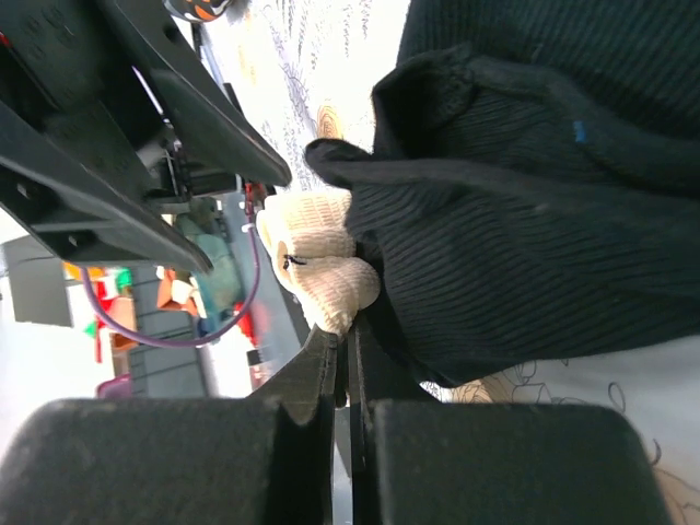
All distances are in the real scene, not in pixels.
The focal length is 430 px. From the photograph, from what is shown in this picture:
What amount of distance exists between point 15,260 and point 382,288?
1289 millimetres

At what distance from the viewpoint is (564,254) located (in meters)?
0.07

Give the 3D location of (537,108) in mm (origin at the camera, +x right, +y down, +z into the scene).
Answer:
(35, -30, 80)

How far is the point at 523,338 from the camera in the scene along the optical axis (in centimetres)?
8.9

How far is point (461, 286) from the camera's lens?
9.4 cm

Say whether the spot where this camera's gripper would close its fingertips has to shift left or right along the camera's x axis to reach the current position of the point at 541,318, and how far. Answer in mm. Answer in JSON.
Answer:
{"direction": "right", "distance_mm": 39}

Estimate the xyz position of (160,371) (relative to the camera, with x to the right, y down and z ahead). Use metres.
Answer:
(-1.027, 0.562, 2.308)

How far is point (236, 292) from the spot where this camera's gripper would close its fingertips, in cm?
70.6

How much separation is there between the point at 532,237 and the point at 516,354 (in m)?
0.03

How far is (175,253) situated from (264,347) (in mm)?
576

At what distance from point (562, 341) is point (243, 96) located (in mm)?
390

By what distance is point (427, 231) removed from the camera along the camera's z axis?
9.4 centimetres

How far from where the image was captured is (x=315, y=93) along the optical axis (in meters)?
0.22

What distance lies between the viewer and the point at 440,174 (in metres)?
0.08

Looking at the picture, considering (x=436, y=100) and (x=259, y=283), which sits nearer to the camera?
(x=436, y=100)

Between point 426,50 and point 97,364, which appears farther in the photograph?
point 97,364

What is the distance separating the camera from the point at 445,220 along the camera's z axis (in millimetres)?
89

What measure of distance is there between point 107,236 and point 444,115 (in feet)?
0.52

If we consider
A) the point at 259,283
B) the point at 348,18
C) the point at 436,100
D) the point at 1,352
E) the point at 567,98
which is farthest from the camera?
the point at 1,352

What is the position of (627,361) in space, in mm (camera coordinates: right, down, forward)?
(56, 19, 86)

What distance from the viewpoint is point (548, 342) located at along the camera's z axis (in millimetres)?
86

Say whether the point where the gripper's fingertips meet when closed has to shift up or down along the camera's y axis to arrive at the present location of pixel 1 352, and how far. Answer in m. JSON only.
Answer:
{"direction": "down", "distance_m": 0.541}

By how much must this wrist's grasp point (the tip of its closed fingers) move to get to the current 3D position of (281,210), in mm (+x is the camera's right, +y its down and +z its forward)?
(-23, -39, 1)

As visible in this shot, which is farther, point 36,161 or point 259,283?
point 259,283

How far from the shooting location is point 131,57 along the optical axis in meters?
0.19

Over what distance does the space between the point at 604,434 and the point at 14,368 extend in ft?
11.80

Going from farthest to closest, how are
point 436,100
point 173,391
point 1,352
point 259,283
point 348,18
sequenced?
1. point 1,352
2. point 173,391
3. point 259,283
4. point 348,18
5. point 436,100
